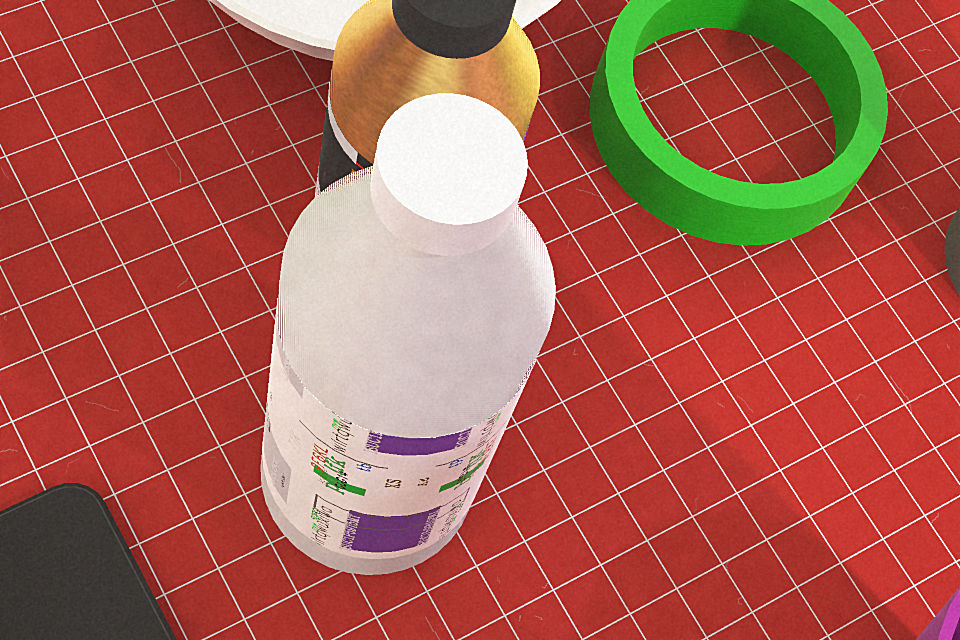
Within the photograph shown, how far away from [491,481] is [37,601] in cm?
13.2

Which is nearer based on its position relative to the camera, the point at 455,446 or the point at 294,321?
the point at 294,321

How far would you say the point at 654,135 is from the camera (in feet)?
1.710

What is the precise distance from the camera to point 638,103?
52.6 centimetres

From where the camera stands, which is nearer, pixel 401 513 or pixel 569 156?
pixel 401 513

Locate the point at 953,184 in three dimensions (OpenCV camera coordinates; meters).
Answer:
(0.159, -0.046, 0.561)

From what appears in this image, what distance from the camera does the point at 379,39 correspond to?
419 millimetres

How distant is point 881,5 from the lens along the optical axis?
1.934 ft

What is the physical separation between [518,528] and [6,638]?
145 millimetres

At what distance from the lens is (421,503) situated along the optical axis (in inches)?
16.55

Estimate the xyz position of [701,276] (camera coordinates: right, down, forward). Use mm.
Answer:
(70, -14, 530)

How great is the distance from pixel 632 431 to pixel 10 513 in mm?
182

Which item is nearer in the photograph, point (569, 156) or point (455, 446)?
point (455, 446)

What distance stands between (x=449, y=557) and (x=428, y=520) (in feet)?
0.142

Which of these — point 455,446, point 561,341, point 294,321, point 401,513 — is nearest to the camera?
point 294,321

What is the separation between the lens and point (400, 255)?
340mm

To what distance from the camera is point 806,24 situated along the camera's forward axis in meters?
0.557

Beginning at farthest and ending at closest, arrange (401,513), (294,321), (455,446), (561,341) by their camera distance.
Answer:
(561,341) → (401,513) → (455,446) → (294,321)

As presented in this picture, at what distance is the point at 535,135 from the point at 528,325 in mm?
188

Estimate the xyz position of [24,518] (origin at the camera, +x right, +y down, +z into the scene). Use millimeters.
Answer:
(-124, 54, 454)

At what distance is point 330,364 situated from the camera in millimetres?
361

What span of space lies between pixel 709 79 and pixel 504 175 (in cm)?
25.3

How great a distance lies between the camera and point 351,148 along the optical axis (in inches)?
17.37
